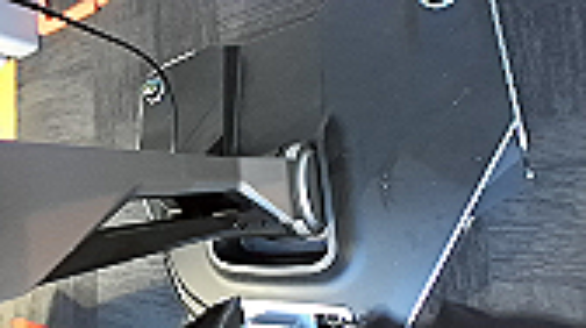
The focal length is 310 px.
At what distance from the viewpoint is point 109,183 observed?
19.1 centimetres

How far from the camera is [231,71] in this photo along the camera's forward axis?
0.583 m

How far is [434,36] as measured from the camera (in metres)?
0.398

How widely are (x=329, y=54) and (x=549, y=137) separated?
0.439 metres

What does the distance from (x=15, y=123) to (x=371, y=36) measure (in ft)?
5.477

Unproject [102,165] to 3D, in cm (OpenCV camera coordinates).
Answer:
(-11.3, 0.0, 18.9)

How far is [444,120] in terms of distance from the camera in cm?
38.0

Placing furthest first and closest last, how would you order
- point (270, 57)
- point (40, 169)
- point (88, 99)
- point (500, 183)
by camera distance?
1. point (88, 99)
2. point (270, 57)
3. point (500, 183)
4. point (40, 169)

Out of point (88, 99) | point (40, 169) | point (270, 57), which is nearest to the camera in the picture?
point (40, 169)

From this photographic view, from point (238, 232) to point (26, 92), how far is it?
1.596m

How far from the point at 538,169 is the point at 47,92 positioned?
5.526 ft

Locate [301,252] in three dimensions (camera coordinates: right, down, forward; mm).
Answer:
(27, 136, 478)

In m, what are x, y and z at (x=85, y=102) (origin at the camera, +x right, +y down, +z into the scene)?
(-0.768, -0.245, 1.168)

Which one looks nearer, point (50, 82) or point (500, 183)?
point (500, 183)

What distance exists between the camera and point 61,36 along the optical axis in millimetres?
1242

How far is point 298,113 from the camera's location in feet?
1.671

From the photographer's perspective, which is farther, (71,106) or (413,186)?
(71,106)

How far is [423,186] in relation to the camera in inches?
14.99

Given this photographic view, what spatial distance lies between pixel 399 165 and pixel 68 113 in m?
1.333

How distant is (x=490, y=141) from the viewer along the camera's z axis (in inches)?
13.96

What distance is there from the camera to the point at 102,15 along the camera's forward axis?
3.745 feet

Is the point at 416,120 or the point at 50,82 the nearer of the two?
the point at 416,120

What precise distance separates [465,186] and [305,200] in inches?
7.52
